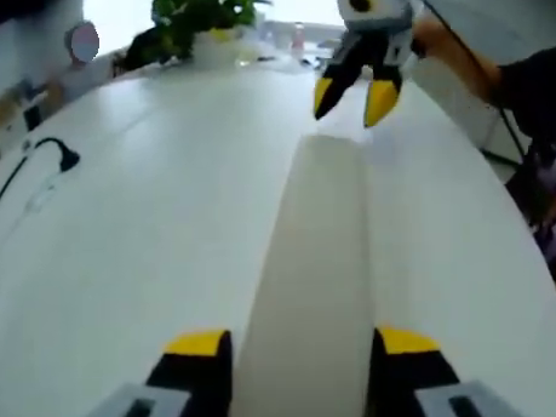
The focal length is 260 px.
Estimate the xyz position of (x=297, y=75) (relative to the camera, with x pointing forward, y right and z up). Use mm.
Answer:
(586, 43, 340)

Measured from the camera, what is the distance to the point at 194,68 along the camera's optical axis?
0.743 metres

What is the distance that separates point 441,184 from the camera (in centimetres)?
22.7

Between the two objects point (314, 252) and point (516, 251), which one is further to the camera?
point (516, 251)

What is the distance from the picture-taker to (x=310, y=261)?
12.5 cm

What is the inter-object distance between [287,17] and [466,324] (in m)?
2.527

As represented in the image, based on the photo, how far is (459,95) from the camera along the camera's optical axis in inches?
65.32

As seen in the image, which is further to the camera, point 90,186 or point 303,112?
point 303,112

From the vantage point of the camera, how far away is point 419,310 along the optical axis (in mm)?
127

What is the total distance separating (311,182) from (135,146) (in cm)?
25.8

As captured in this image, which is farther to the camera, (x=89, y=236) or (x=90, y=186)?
(x=90, y=186)

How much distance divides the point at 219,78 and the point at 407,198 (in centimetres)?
55.7

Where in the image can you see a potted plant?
[205,6]

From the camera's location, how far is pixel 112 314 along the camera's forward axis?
12.7 centimetres

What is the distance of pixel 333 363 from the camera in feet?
0.276

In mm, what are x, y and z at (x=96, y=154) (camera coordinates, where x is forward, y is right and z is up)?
(292, -265, 80)

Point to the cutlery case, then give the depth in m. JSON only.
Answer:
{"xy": [308, 320], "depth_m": 0.100}

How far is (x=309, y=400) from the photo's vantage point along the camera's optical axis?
2.85 inches

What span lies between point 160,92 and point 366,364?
0.630 meters
